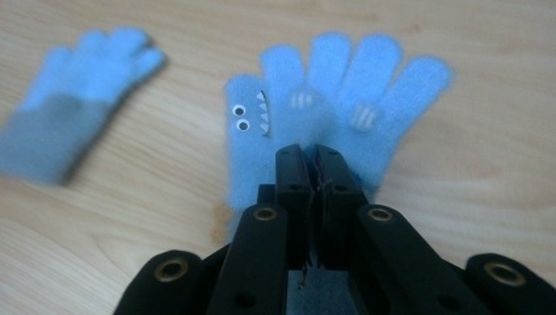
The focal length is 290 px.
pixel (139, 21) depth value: 9.2 in
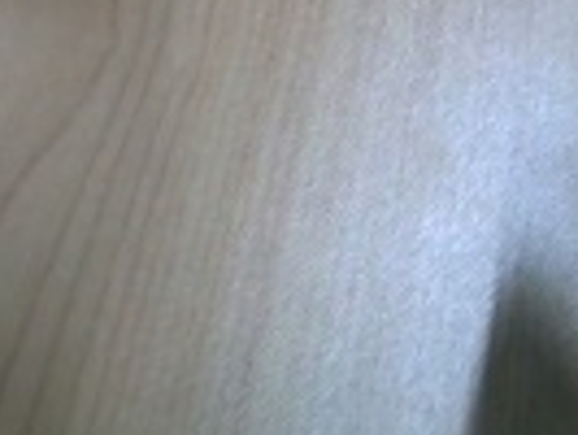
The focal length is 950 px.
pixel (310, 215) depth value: 4.5 in
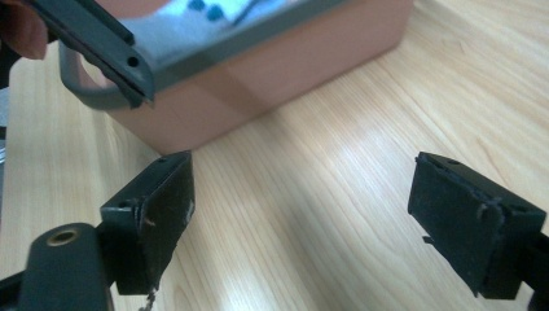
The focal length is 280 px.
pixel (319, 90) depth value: 9.5 in
